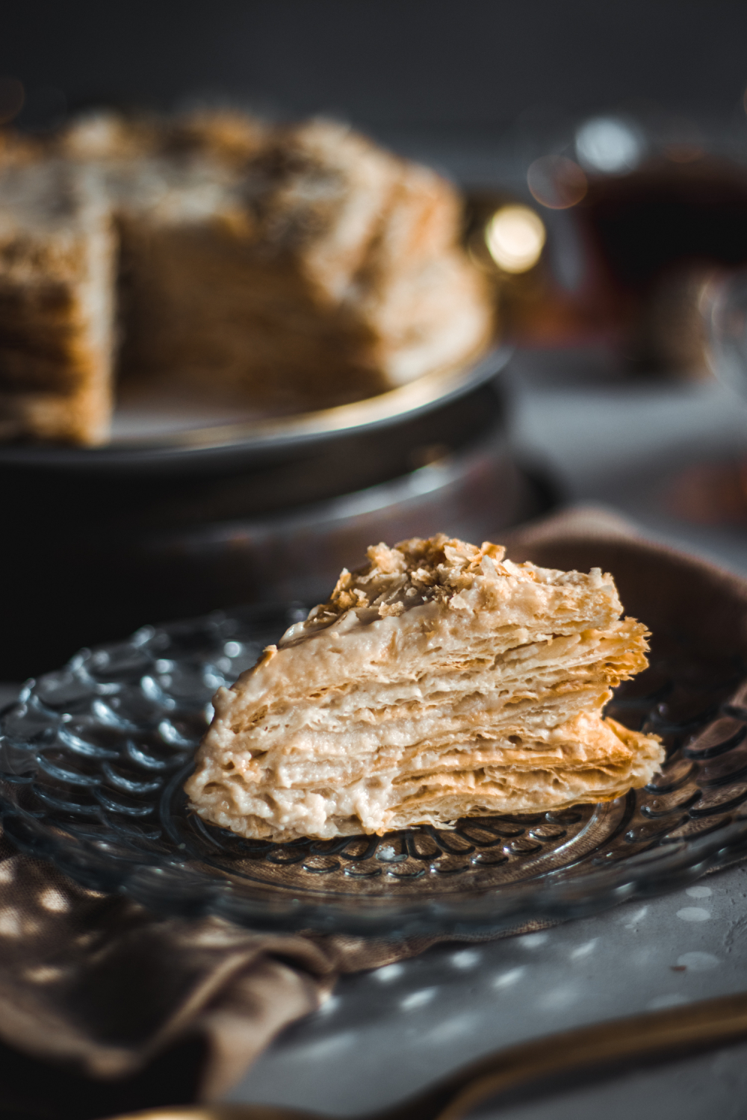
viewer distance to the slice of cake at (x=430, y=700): 38.1 cm.
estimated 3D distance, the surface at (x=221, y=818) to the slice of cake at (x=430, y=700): 5.4 cm.
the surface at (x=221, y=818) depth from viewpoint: 36.9 cm.
